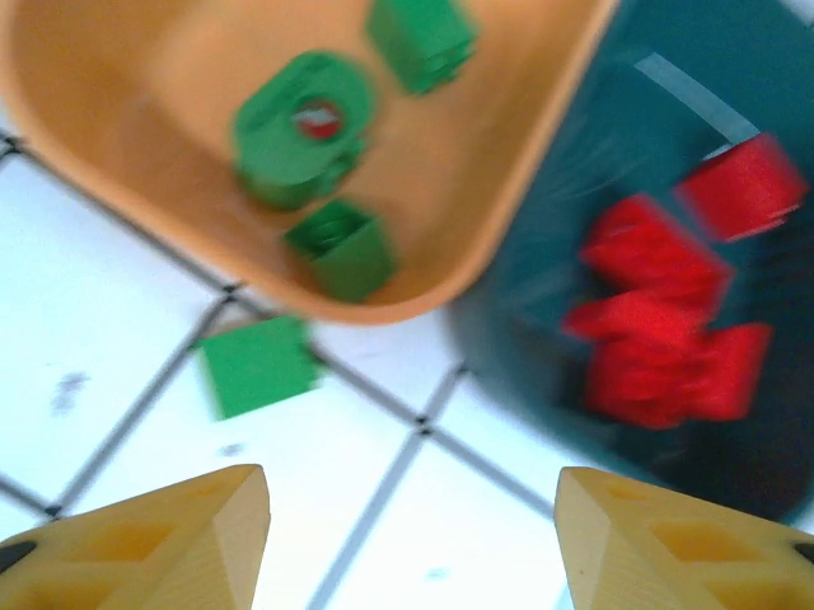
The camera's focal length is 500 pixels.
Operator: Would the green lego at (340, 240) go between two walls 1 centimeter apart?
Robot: No.
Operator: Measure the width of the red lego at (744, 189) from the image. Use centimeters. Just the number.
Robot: 4.5
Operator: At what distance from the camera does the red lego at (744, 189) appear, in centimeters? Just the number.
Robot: 25.3
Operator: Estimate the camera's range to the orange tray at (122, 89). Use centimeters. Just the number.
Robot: 19.7
